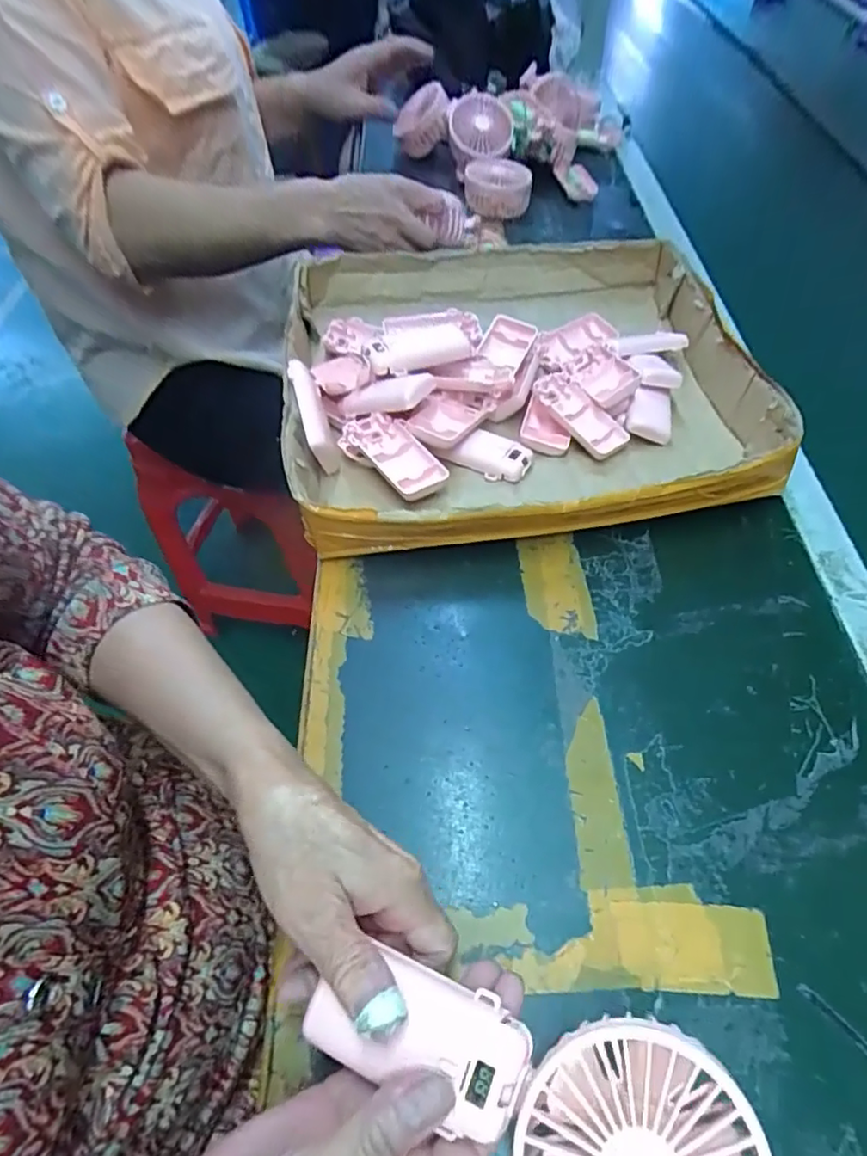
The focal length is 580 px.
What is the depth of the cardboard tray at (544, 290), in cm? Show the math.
Edge pixels: (282, 456), (793, 400)
Real size ≈ 47.7 cm
Size in pixels = √((793 − 282)² + (456 − 400)²) = 514 px
Distance from the camera = focal length × real size / size in pixels = 580 × 47.7 / 514 = 53.8 cm
